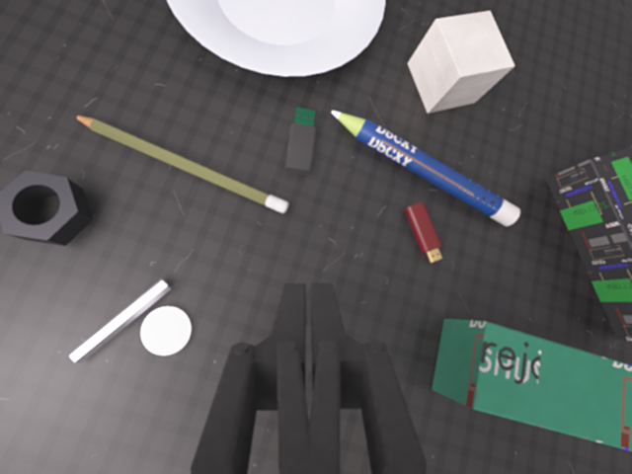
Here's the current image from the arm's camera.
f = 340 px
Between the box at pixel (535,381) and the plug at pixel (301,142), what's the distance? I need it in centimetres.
It comes to 18 cm.
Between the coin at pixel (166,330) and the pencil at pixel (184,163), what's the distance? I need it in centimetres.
It comes to 9 cm.
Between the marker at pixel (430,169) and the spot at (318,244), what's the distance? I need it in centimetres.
It comes to 8 cm.
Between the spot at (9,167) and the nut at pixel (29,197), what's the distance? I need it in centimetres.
It comes to 3 cm.
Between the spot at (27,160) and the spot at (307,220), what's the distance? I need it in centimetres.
It comes to 15 cm.
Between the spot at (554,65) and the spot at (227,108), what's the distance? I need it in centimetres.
It comes to 25 cm.
